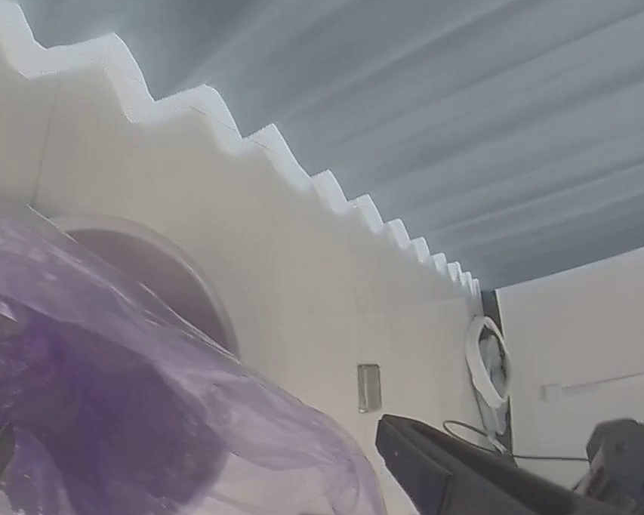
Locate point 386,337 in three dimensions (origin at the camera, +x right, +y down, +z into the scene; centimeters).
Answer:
(17.9, 21.2, 108.7)

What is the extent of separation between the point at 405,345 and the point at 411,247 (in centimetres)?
35.3

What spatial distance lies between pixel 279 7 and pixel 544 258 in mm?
1621

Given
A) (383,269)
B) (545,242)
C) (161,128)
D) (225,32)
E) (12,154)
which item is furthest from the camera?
(545,242)

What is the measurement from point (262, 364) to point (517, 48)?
28.17 inches

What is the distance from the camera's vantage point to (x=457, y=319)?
168.2 cm

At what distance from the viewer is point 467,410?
1.60 m

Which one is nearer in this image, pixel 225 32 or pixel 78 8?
pixel 78 8

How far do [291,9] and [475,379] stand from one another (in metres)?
1.59

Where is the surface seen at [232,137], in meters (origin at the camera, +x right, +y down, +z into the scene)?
(-0.173, -0.246, 0.765)

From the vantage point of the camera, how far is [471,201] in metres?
1.15

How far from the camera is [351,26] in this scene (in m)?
0.60

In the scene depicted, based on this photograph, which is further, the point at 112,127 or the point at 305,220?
the point at 305,220

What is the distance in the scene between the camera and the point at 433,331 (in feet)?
4.59

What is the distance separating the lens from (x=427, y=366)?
129.6 cm

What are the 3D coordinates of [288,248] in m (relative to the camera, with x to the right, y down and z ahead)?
(-0.067, -0.019, 0.817)

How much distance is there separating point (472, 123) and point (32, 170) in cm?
78.0

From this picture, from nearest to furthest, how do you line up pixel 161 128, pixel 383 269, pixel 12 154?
pixel 12 154, pixel 161 128, pixel 383 269

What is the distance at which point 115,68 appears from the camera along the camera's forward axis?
21.87 inches

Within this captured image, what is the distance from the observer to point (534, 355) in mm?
1968

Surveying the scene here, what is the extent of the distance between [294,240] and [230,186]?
0.617 ft

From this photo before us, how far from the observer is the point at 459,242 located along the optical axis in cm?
142.5
